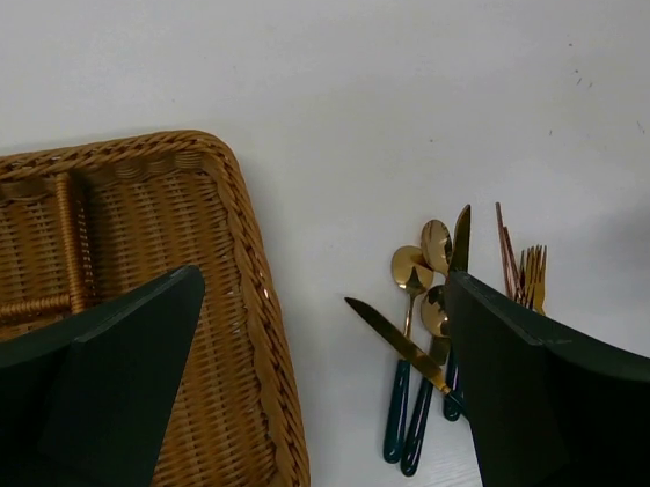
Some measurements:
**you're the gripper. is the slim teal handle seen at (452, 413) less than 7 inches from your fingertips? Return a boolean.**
False

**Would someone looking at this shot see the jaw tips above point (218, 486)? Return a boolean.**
True

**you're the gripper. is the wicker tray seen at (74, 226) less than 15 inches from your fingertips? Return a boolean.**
True

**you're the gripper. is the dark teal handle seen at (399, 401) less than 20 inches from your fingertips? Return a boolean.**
True

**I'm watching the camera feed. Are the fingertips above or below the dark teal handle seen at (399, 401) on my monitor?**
Above

